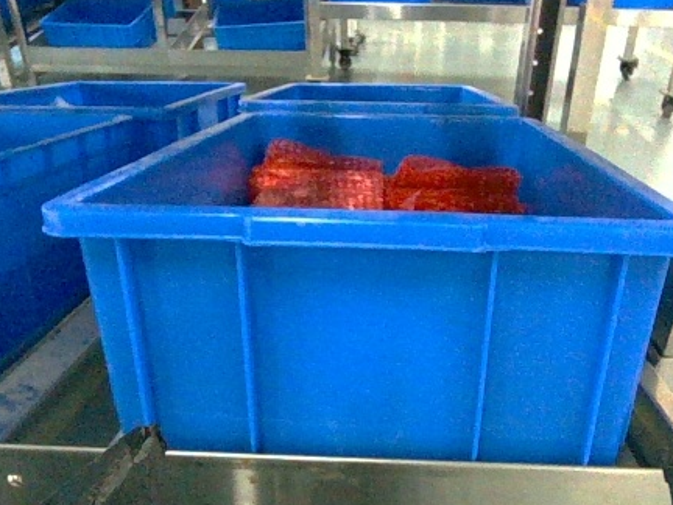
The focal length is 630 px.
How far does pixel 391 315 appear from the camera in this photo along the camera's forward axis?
34.0cm

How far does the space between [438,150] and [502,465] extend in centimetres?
49.3

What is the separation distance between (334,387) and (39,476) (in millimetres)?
191

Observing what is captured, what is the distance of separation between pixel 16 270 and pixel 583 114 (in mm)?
845

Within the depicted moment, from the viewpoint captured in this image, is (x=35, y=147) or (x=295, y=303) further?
(x=35, y=147)

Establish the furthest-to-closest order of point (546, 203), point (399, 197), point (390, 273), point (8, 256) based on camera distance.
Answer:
point (399, 197) → point (546, 203) → point (8, 256) → point (390, 273)

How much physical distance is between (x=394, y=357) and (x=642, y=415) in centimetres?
19.0

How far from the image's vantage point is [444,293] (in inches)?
13.08

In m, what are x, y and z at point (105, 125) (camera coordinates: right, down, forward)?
(-0.259, -0.141, 0.719)

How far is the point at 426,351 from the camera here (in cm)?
34.6

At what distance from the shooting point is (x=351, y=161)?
29.35 inches

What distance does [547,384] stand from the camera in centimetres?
34.8

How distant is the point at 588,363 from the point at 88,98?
1101 millimetres

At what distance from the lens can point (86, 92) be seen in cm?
119.2

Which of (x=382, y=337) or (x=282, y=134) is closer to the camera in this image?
(x=382, y=337)

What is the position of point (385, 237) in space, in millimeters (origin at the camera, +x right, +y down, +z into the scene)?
(25, -7, 317)

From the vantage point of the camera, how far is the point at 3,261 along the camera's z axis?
51.5 centimetres

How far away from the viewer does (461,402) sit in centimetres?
35.7

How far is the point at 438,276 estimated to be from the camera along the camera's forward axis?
329mm

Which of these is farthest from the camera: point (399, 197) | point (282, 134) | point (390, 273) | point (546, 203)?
point (282, 134)

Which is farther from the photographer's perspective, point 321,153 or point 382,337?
point 321,153

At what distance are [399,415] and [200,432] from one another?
12.4cm

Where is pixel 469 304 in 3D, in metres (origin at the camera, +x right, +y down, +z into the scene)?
(0.071, 0.028, 0.333)
